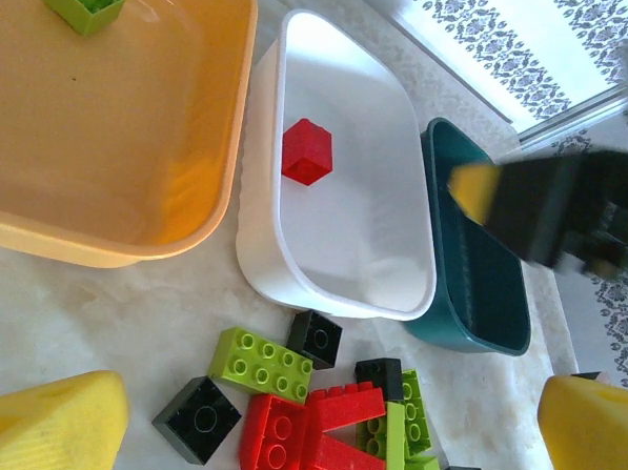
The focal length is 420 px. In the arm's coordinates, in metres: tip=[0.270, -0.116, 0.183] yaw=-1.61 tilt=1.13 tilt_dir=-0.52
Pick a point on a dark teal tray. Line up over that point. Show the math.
Dark teal tray: at (478, 313)
Going straight down, the gripper lands at: (95, 425)
Offset right in the image ≈ 0.371 m
Offset up in the image ≈ 0.135 m
Image right, in the arm's axes = (cos(yaw), sin(yaw)) = (cos(-1.61), sin(-1.61)) = (-0.039, -0.999)
Image up, in the arm's axes = (-sin(yaw), cos(yaw)) = (0.999, -0.039)
Move = offset right × image right + offset up × image up = 0.371 × (-0.039, -0.999) + 0.135 × (0.999, -0.039) = (0.120, -0.376) m
Goal = tip + move = (0.270, -0.116) + (0.120, -0.376) = (0.390, -0.492) m
Distance to move = √(0.120² + (-0.376)²) = 0.395 m
Already lined up (within 0.02 m)? 0.395 ≥ 0.02, so no
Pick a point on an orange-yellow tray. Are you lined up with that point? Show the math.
Orange-yellow tray: at (122, 117)
Going straight down, the gripper lands at: (95, 425)
Offset right in the image ≈ -0.030 m (measured in the arm's xy plane; from this camera angle, the point appears right of the landing spot)
Offset up in the image ≈ 0.178 m
Image right, in the arm's axes = (cos(yaw), sin(yaw)) = (cos(-1.61), sin(-1.61)) = (-0.039, -0.999)
Image up, in the arm's axes = (-sin(yaw), cos(yaw)) = (0.999, -0.039)
Move = offset right × image right + offset up × image up = -0.030 × (-0.039, -0.999) + 0.178 × (0.999, -0.039) = (0.179, 0.023) m
Goal = tip + move = (0.270, -0.116) + (0.179, 0.023) = (0.449, -0.093) m
Distance to move = √(0.179² + 0.023²) = 0.180 m
Lined up (within 0.02 m)? 0.180 ≥ 0.02, so no
